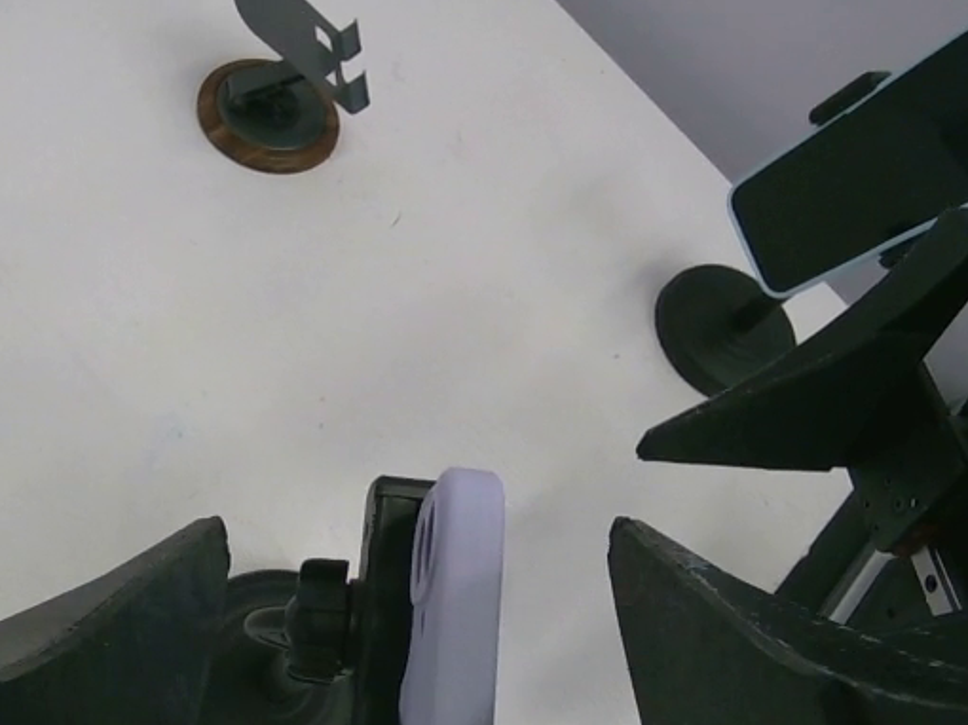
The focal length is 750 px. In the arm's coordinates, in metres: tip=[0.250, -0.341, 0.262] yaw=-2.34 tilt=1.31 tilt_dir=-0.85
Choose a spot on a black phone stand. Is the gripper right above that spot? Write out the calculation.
Black phone stand: pixel (268, 716)
Spot straight below the gripper: (417, 536)
Offset right in the picture ≈ -0.005 m
Offset up in the picture ≈ -0.018 m
Picture right, in the arm's axes = (cos(yaw), sin(yaw)) = (cos(-2.34), sin(-2.34)) = (-0.696, -0.718)
Picture up, in the arm's axes = (-sin(yaw), cos(yaw)) = (0.718, -0.696)
Move = offset right · picture right + offset up · picture up = -0.005 · (-0.696, -0.718) + (-0.018) · (0.718, -0.696) = (-0.009, 0.016) m
Goal = tip + move = (0.250, -0.341) + (-0.009, 0.016) = (0.241, -0.325) m
Length of the move = √((-0.009)² + 0.016²) = 0.018 m
Lined up (within 0.02 m)? 0.018 < 0.02, so yes
